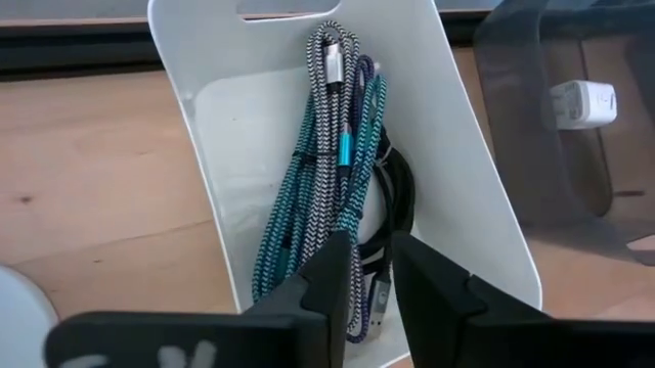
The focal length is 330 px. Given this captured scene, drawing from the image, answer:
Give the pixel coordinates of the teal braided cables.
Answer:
(356, 194)

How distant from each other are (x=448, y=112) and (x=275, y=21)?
10.3cm

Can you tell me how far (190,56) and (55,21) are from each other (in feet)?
0.26

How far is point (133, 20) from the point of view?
186 mm

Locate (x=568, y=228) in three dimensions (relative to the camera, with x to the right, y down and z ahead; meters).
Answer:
(0.153, 0.026, 0.211)

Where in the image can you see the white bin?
(456, 153)

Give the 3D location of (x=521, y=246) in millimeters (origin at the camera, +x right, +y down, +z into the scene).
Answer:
(92, 29, 159)

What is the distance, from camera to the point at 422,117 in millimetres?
196

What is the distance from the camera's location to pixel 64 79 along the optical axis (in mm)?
178

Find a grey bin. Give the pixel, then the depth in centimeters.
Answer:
(532,112), 22.1 centimeters

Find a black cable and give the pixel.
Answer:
(402, 199)

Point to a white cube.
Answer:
(583, 102)

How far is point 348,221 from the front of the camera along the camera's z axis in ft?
0.52

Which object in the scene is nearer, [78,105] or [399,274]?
[399,274]

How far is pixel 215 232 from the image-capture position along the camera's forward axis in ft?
0.61

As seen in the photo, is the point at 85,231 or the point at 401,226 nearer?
the point at 85,231

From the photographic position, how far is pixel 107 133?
0.18 m

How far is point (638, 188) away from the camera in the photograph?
288mm

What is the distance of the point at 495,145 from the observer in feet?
0.83

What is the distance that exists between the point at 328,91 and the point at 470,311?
14.5 centimetres

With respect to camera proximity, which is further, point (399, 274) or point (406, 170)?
point (406, 170)

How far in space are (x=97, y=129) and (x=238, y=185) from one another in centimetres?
8.1
